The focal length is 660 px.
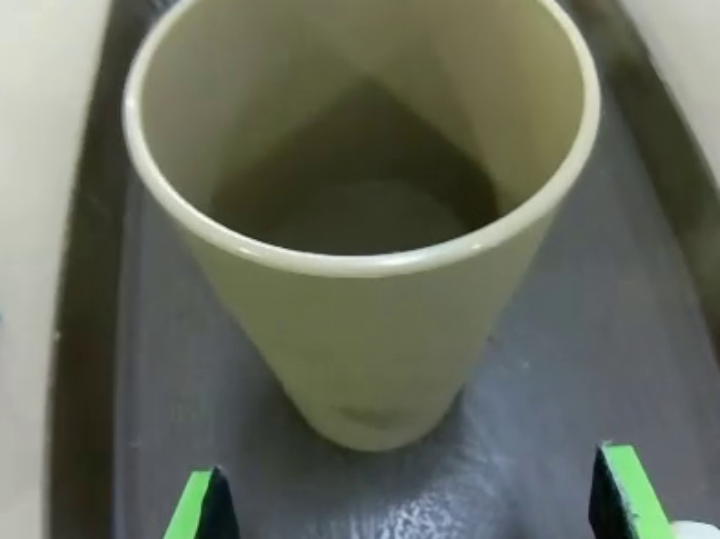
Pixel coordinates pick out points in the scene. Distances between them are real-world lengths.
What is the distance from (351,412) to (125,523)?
11.3 centimetres

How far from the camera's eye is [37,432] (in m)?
0.247

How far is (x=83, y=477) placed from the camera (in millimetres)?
220

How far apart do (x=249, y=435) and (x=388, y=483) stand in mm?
55

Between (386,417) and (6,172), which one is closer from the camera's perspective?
(386,417)

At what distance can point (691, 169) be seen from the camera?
280 mm

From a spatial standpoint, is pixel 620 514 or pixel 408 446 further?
pixel 408 446

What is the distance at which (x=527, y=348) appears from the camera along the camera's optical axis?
10.18 inches

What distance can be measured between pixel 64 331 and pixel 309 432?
0.337ft

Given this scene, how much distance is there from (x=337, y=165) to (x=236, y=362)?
0.367 feet

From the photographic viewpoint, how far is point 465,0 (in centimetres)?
13.7

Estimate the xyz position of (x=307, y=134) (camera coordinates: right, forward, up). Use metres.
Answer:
(-0.013, 0.160, 0.033)

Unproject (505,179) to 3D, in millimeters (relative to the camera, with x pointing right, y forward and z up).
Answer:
(34, 152, 21)

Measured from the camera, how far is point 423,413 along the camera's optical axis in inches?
7.68

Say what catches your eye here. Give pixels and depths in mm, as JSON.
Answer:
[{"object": "tray", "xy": [88, 355], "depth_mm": 246}, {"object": "brown cup", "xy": [359, 174], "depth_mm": 183}]

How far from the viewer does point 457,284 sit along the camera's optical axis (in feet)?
0.347

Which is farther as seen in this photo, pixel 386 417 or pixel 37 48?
pixel 37 48

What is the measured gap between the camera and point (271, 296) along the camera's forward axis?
110 mm
